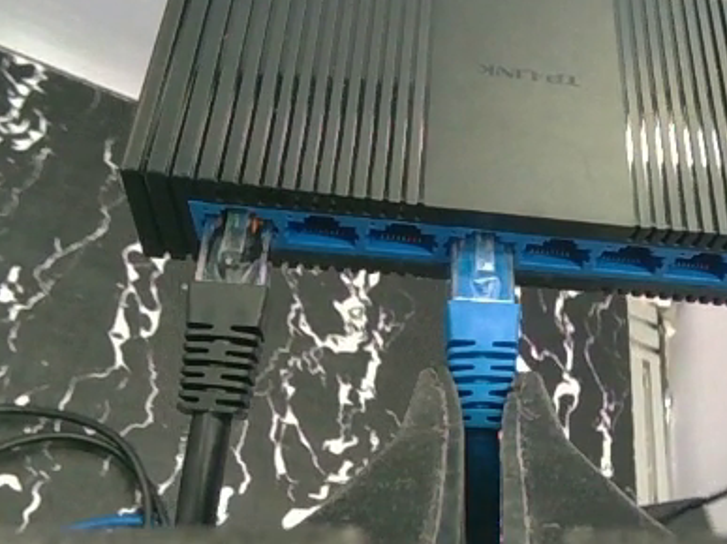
Of the surface at (170, 83) and the surface at (541, 488), the lower depth value goes to the surface at (541, 488).
Given the surface at (42, 505) and the surface at (247, 308), the farther one from the lens is the surface at (42, 505).
The surface at (361, 224) lies at a distance from the surface at (434, 49) of about 0.037 metres.
